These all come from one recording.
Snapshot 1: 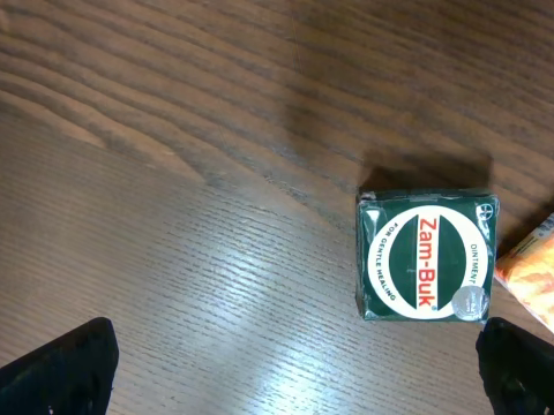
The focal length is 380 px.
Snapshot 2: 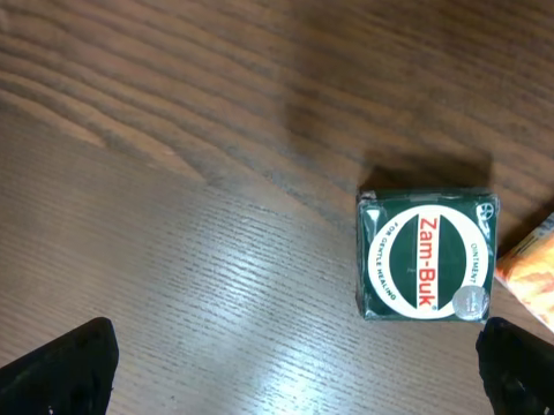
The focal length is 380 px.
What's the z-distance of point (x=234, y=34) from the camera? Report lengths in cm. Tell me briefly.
Point (x=234, y=34) is at a depth of 19.1 centimetres.
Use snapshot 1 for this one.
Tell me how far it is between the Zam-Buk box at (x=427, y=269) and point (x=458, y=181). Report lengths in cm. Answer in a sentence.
The vector from the Zam-Buk box at (x=427, y=269) to point (x=458, y=181) has a length of 5.0 centimetres.
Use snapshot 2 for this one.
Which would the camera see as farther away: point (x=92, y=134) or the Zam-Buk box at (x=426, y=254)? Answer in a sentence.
Seen from the camera, of point (x=92, y=134) and the Zam-Buk box at (x=426, y=254) the further one is point (x=92, y=134).
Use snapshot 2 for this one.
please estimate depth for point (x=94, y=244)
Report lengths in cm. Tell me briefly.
The distance from the camera to point (x=94, y=244) is 22.6 centimetres.
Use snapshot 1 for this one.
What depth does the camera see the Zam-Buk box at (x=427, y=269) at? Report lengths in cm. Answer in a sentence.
Seen from the camera, the Zam-Buk box at (x=427, y=269) lies at a depth of 17.2 centimetres.
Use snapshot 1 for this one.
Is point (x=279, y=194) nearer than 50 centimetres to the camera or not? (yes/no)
yes
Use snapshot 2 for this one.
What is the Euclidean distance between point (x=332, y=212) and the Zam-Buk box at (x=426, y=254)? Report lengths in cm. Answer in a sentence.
A straight line from point (x=332, y=212) to the Zam-Buk box at (x=426, y=254) would be 5.3 centimetres long.
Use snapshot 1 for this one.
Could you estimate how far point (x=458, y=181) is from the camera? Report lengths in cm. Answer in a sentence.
From where the picture was taken, point (x=458, y=181) is about 18.7 centimetres away.
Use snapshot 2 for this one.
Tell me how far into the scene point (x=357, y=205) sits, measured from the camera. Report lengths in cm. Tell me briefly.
Point (x=357, y=205) sits 19.5 centimetres from the camera.
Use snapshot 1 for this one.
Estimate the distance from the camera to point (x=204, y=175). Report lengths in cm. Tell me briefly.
Along the camera's viewing axis, point (x=204, y=175) is 20.7 centimetres out.
